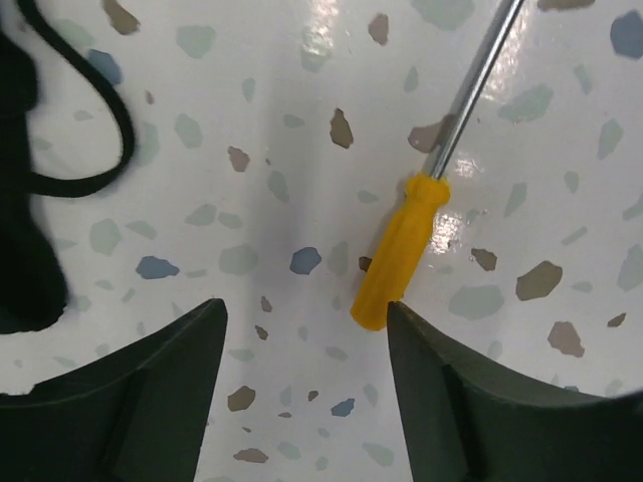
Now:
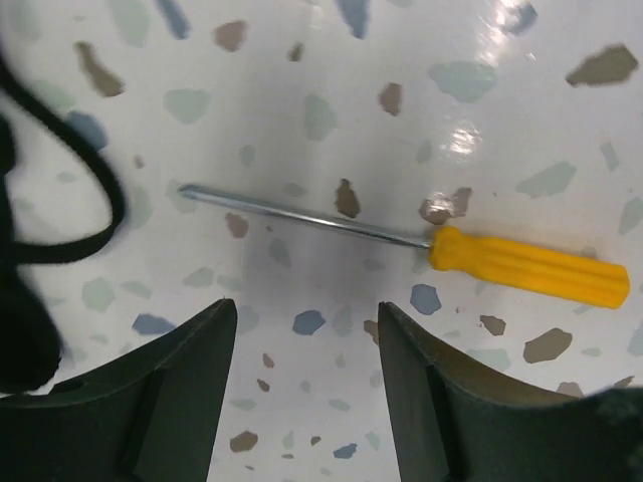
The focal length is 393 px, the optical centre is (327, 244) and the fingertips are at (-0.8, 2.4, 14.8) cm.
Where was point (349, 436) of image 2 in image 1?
[346, 389]
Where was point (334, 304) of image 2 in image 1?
[330, 240]
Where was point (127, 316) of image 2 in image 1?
[131, 259]
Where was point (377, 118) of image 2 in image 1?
[367, 49]
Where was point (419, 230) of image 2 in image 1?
[409, 159]
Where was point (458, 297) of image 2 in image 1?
[449, 229]
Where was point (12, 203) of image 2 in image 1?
[32, 142]
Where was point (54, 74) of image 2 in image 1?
[78, 13]
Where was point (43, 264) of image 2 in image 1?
[52, 199]
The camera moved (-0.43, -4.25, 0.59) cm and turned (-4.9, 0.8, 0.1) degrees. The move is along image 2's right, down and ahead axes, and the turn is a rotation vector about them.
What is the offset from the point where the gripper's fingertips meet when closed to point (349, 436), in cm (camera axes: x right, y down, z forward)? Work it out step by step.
Same point in image 1: (346, 389)
Lens distortion: small
With the camera's turn undone = (346, 389) rotated by (4.9, -0.8, -0.1) degrees = (340, 352)
Disparity in y = 352 − 436 = -84 px
Pixels from centre = 352 − 244 = 108 px
Depth = (focal length × move down − pixels from centre × move ahead) ÷ disparity = (393 × (-4.25) − 108 × 0.59) ÷ (-84) = (-1670.25 − 63.72) ÷ (-84) = -1733.97 ÷ (-84) = 20.6 cm
Right of the camera = (x − centre x) × depth ÷ focal length = (349 − 327) × 20.6 ÷ 393 = 1.2 cm
Down from the camera = (y − centre y) × depth ÷ focal length = (436 − 244) × 20.6 ÷ 393 = 10.1 cm
Offset = (right, down, depth) − fingertips = (1.2, 10.1, 20.6) − (-0.8, 2.4, 14.8) = (2.0, 7.7, 5.8) cm
Between the fingers? no
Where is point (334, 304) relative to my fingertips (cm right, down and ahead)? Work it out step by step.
Same point in image 1: (330, 240)
Lens distortion: small
With the camera's turn undone = (330, 240) rotated by (4.9, -0.8, -0.1) degrees = (324, 206)
Disparity in y = 206 − 304 = -98 px
Pixels from centre = 206 − 244 = -38 px
Depth = (focal length × move down − pixels from centre × move ahead) ÷ disparity = (393 × (-4.25) − (-38) × 0.59) ÷ (-98) = (-1670.25 − (-22.42)) ÷ (-98) = -1647.83 ÷ (-98) = 16.8 cm
Right of the camera = (x − centre x) × depth ÷ focal length = (334 − 327) × 16.8 ÷ 393 = 0.3 cm
Down from the camera = (y − centre y) × depth ÷ focal length = (304 − 244) × 16.8 ÷ 393 = 2.6 cm
Offset = (right, down, depth) − fingertips = (0.3, 2.6, 16.8) − (-0.8, 2.4, 14.8) = (1.1, 0.2, 2.0) cm
Between the fingers? maybe
